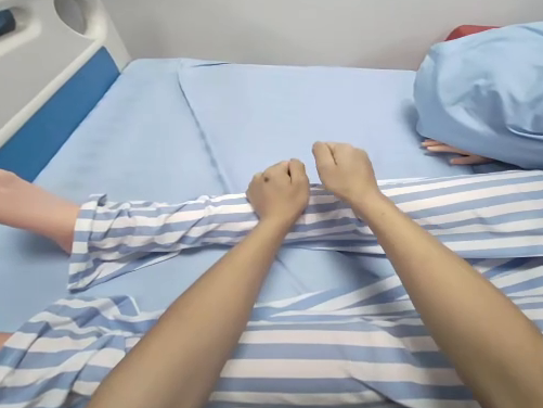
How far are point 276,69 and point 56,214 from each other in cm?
64.7

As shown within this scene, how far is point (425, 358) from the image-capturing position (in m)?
0.322

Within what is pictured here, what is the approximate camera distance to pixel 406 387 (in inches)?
12.37

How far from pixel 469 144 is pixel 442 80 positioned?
153mm

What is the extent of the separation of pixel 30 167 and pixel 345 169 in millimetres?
501

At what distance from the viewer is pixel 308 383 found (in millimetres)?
319

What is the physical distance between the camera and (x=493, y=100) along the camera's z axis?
44.6cm

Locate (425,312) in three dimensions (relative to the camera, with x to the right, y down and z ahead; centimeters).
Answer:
(12.3, 11.0, 27.2)

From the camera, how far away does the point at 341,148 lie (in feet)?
1.203

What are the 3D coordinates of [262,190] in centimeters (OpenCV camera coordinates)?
(-0.8, -2.3, 40.6)

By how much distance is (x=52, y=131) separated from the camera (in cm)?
60.2

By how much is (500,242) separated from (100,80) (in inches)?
32.99

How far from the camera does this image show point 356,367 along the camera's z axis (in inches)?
12.55

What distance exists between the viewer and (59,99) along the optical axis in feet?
1.985

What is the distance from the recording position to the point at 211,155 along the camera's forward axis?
1.970 feet

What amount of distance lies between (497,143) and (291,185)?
36.7 cm

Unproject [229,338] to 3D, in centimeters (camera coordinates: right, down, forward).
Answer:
(-2.8, 12.8, 27.6)
